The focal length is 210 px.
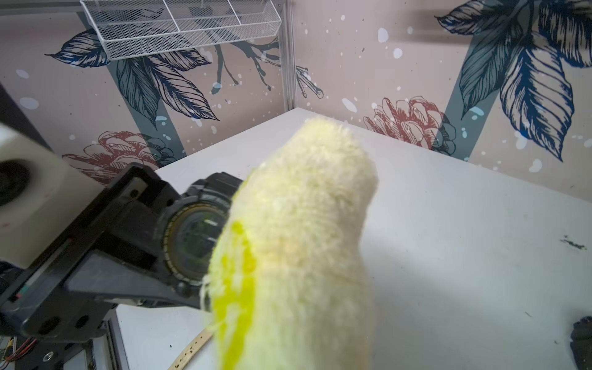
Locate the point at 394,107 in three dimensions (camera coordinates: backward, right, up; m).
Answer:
(-0.619, 0.298, 0.209)

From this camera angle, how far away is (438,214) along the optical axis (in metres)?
0.397

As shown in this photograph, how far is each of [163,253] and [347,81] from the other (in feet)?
2.363

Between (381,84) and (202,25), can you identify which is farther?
(381,84)

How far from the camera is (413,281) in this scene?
307 millimetres

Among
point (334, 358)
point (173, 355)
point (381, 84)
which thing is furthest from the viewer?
point (381, 84)

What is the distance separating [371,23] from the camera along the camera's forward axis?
1.859 ft

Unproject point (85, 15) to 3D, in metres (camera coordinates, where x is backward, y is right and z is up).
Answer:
(-0.432, -0.436, 0.326)

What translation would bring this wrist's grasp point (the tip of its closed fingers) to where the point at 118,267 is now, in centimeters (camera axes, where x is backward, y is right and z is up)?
(-1.7, -9.6, 0.8)

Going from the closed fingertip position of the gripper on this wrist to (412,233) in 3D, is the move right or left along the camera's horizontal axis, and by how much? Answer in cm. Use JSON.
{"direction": "right", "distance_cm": 21.0}

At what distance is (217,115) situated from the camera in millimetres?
708

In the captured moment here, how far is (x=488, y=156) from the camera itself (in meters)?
0.506

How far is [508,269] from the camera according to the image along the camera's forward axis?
0.312 m

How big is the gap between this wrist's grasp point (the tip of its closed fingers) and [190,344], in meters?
0.253

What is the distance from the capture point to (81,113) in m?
0.482

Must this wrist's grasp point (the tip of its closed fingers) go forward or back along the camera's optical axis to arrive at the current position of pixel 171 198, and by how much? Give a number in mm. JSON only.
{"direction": "forward", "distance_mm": 73}

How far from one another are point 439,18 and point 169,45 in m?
0.623

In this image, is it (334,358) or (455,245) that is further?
(455,245)

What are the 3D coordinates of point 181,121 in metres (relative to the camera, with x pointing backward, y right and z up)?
(-0.636, -0.347, 0.176)

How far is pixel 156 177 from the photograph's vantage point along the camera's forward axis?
0.157 m

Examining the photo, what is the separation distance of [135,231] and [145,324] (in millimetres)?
255

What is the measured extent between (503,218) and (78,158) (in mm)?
933

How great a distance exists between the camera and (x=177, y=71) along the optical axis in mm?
582

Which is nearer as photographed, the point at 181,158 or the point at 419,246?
the point at 419,246

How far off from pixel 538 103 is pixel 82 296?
710 millimetres

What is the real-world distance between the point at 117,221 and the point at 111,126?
1.848 feet

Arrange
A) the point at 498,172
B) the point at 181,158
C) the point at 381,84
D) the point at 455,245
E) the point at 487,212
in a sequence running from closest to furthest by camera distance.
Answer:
the point at 455,245, the point at 487,212, the point at 498,172, the point at 381,84, the point at 181,158
